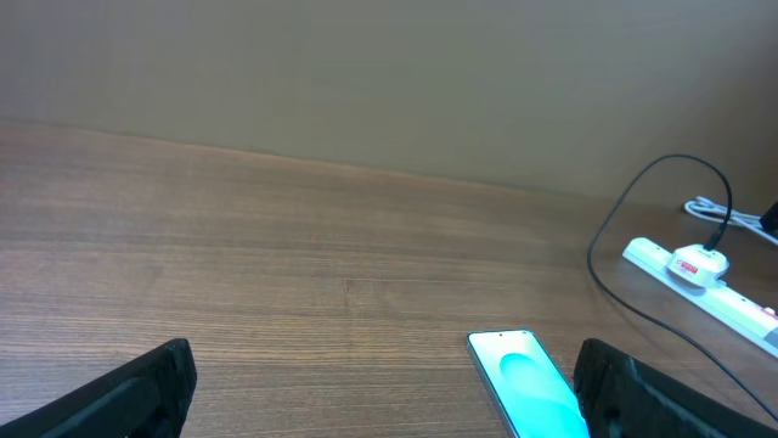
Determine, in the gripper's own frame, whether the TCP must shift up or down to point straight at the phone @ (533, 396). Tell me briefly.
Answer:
Go down.
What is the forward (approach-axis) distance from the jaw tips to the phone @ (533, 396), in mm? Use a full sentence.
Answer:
The axial distance from the jaws to the phone @ (533, 396) is 141 millimeters.
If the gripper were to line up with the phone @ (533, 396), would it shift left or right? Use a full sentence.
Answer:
Relative to the end effector, the phone @ (533, 396) falls on the right.
